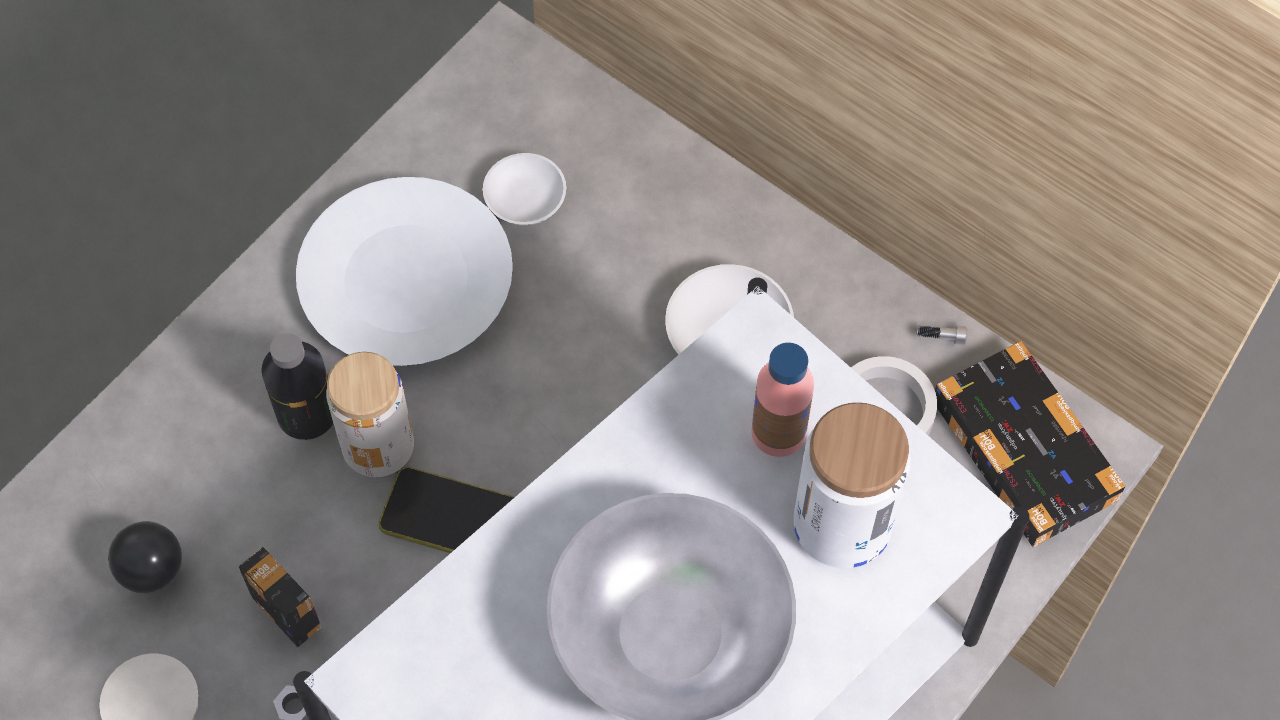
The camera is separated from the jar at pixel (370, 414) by 1.9 m.
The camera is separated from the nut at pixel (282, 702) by 2.0 m.
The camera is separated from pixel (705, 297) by 2.1 m.
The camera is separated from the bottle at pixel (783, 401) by 1.7 m.
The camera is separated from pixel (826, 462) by 1.6 m.
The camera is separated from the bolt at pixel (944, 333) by 2.1 m.
